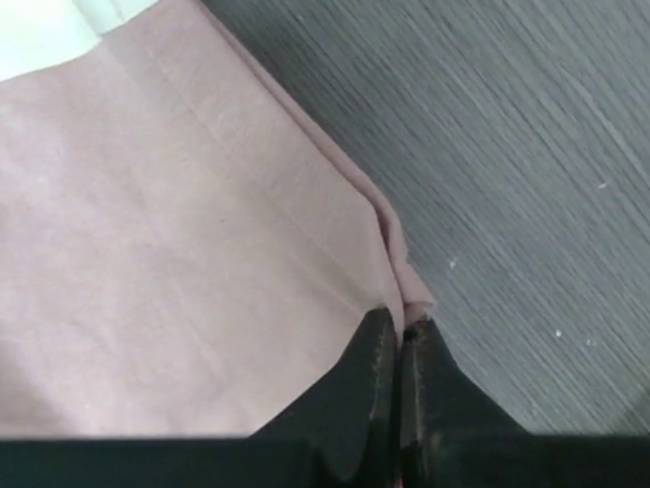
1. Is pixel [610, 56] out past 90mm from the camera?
Yes
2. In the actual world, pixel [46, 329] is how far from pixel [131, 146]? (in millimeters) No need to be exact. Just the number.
57
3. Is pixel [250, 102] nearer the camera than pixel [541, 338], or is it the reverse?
pixel [250, 102]
